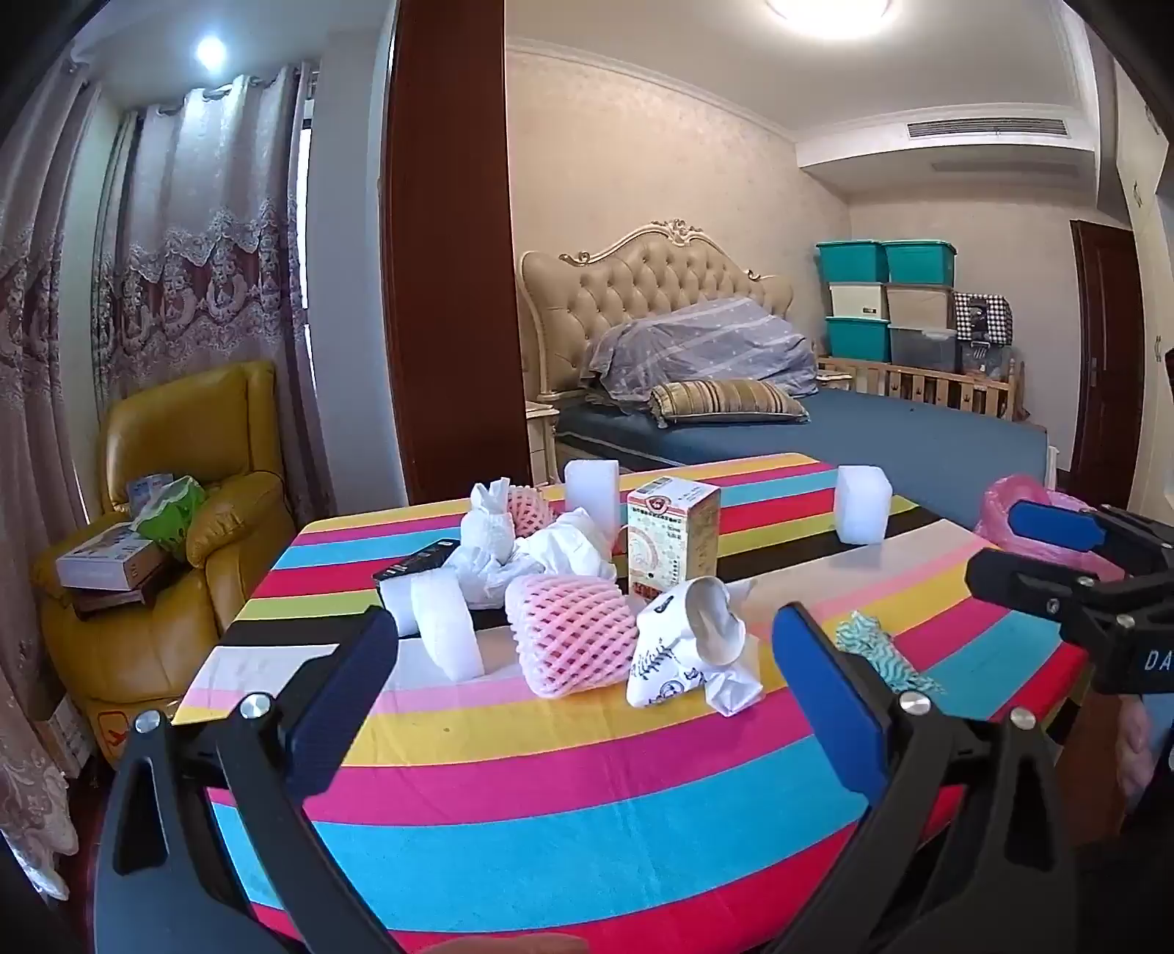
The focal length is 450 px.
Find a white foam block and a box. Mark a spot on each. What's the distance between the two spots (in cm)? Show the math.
White foam block: at (862, 488), depth ~ 41.2 cm
Box: at (674, 514), depth ~ 30.3 cm
Difference across the image ~ 22.9 cm
Depth difference = 41.2 - 30.3 = 10.9 cm
Total distance = sqrt(difference across the image**2 + depth difference**2) = sqrt(22.9**2 + 10.9**2) = 25.4 cm
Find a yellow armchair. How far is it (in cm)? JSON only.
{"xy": [210, 425], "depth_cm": 120.4}
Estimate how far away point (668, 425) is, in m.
1.628
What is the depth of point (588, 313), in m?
2.210
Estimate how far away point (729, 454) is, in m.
1.331
